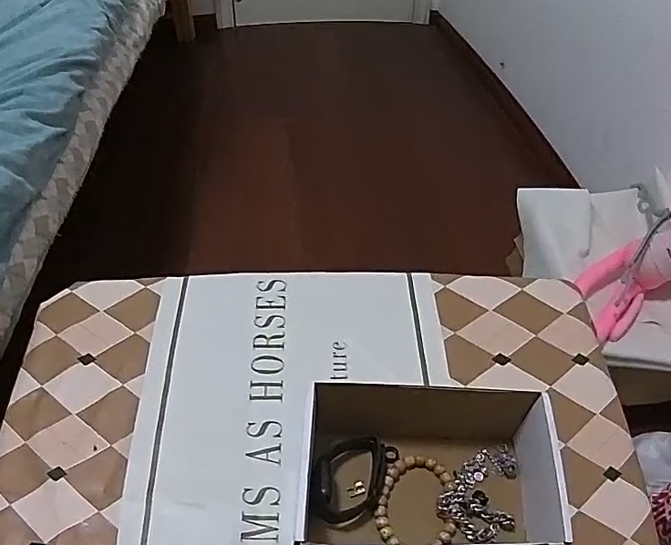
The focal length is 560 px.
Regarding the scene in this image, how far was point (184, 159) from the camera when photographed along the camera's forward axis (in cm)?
151.7

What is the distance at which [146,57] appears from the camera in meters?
2.081

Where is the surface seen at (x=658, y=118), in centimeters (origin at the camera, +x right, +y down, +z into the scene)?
(65.9, -34.6, 98.8)

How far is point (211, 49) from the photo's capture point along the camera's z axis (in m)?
2.115

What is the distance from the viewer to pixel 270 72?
1.941m

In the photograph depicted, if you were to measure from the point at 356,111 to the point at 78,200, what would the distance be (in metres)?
0.873

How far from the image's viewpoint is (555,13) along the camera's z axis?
134.1 centimetres

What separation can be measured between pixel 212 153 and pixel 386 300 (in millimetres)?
1131

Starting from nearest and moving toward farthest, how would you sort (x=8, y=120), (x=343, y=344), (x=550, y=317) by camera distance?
1. (x=343, y=344)
2. (x=550, y=317)
3. (x=8, y=120)

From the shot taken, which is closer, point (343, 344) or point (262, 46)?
point (343, 344)

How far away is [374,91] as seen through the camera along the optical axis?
1.844m

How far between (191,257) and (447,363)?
0.862 m

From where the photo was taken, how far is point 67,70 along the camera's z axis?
0.759 meters

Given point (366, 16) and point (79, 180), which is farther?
point (366, 16)

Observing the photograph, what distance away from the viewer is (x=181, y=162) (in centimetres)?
150.3

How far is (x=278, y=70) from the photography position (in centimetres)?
195.2

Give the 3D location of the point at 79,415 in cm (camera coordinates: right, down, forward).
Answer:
(-21.9, 11.6, 43.2)

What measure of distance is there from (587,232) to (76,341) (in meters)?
0.928

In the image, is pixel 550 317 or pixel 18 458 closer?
pixel 18 458

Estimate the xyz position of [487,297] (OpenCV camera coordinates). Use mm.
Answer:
(152, 21, 550)

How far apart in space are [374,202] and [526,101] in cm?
66.9

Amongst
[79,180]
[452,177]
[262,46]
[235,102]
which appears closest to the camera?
[79,180]

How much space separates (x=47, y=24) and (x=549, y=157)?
1288mm
